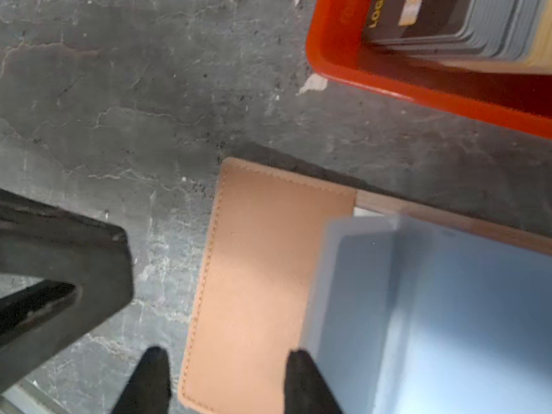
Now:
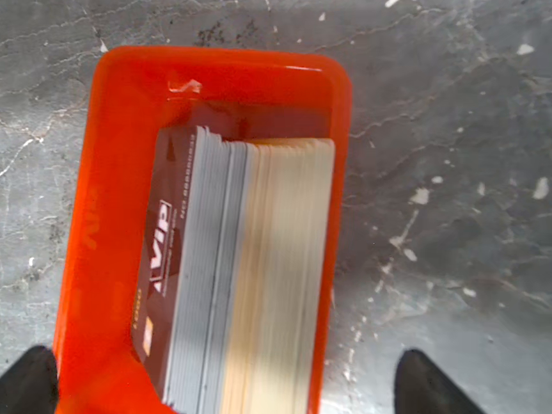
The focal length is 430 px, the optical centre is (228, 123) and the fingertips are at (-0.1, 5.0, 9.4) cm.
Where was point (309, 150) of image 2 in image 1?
out of view
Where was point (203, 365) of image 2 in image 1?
out of view
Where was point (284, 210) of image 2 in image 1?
out of view
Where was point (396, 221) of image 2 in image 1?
out of view
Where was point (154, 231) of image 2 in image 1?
out of view
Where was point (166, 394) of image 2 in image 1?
[464, 28]
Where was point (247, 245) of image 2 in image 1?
out of view
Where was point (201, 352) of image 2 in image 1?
out of view
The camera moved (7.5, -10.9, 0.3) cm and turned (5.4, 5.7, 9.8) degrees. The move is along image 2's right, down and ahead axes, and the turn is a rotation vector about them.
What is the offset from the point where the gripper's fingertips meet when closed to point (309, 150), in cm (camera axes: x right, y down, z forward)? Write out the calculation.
Same point in image 1: out of view, so can't triangulate
Depth by eye: about 13.2 cm
Right of the camera = (x - centre x) * depth / focal length = (309 - 228) * 13.2 / 430 = 2.5 cm
Down from the camera = (y - centre y) * depth / focal length = (150 - 123) * 13.2 / 430 = 0.8 cm
From the fingertips = (right, down, depth) - fingertips = (2.5, 0.8, 13.2) - (-0.1, 5.0, 9.4) = (2.6, -4.2, 3.8) cm
If I closed now, would that point be between the fingertips? no
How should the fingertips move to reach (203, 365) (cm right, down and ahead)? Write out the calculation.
Same point in image 1: out of view, so can't triangulate
Depth by eye: about 13.7 cm
Right of the camera: about -0.8 cm
Down from the camera: about 7.2 cm
From the fingertips = (right, down, depth) - fingertips = (-0.8, 7.2, 13.7) - (-0.1, 5.0, 9.4) = (-0.7, 2.2, 4.3) cm
If I closed now, would that point be between the fingertips? no
